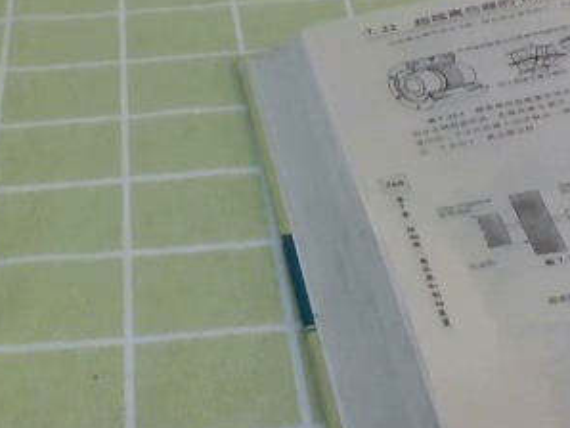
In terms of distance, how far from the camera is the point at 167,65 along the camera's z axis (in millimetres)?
481

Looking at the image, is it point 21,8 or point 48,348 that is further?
point 21,8

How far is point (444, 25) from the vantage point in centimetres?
45.6

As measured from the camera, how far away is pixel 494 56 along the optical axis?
0.433 metres

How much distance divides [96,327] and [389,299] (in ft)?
0.299

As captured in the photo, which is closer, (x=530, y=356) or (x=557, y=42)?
(x=530, y=356)

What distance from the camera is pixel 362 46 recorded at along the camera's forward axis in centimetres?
45.1

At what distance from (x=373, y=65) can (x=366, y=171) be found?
0.066 meters

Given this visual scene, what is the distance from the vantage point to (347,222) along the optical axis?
0.374m

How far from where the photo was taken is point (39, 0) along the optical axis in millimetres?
528

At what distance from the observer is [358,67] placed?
440mm

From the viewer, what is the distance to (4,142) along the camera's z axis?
17.26 inches

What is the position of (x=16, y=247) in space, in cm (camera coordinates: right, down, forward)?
(-9.1, 1.1, 38.8)

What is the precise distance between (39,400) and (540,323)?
0.472 ft

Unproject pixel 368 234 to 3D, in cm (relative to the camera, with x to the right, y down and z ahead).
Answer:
(2.6, 0.6, 36.4)

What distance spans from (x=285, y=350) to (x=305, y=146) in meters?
0.097

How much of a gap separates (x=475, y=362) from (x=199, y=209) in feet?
0.421

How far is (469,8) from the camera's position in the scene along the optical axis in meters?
0.462

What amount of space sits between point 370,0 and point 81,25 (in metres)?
0.128

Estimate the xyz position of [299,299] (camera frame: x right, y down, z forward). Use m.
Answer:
(0.005, 0.027, 0.362)

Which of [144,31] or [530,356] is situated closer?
[530,356]
